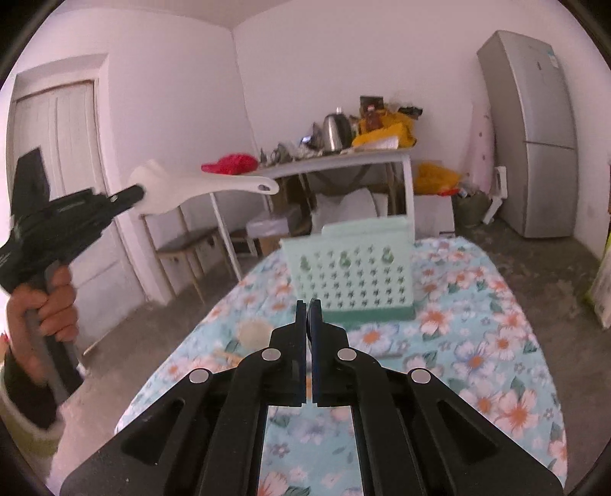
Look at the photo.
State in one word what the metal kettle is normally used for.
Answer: Boiling
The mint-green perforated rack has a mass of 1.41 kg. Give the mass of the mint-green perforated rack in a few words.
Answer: 1.41 kg
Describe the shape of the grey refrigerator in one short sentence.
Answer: It is a tall, upright rectangular box.
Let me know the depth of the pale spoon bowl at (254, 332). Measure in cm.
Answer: 33.5
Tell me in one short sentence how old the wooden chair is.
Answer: The photo can't show how old the chair is.
